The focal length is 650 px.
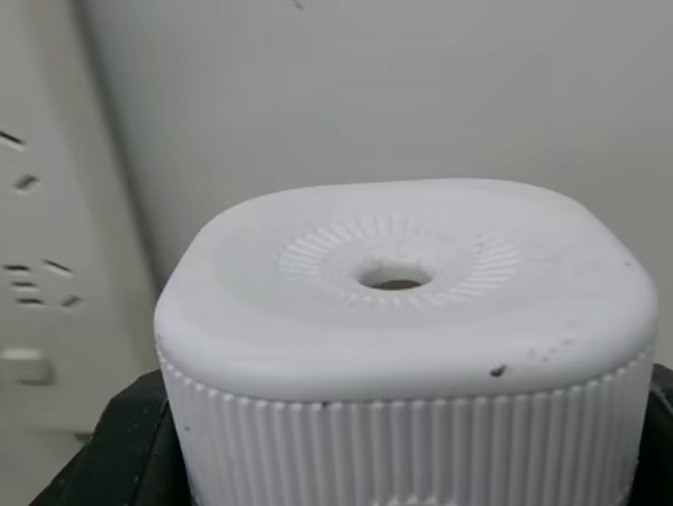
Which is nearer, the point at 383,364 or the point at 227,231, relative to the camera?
the point at 383,364

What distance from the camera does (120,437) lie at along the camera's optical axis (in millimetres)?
70

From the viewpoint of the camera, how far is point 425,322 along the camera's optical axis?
6.1 centimetres

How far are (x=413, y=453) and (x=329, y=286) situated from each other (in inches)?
0.84

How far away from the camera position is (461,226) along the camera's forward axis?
88mm

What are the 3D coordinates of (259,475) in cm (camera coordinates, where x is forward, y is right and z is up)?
(6.2, -0.8, -2.2)

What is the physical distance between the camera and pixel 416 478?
0.059 metres

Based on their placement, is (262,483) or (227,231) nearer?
(262,483)

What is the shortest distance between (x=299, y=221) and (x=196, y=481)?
0.129ft

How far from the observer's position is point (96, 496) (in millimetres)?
61

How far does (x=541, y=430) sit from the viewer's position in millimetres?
59

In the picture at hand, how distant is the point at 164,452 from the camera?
0.228 feet

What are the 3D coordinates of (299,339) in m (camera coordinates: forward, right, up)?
(0.060, -0.003, -0.008)

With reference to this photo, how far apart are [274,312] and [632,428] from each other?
0.039 metres

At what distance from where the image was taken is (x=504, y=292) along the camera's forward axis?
0.218 feet

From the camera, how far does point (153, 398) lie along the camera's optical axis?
3.05 inches

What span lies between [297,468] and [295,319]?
0.014m

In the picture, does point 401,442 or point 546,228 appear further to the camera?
point 546,228

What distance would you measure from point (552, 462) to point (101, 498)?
0.145 ft

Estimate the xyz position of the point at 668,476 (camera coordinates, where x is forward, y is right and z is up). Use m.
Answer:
(0.068, 0.036, -0.024)
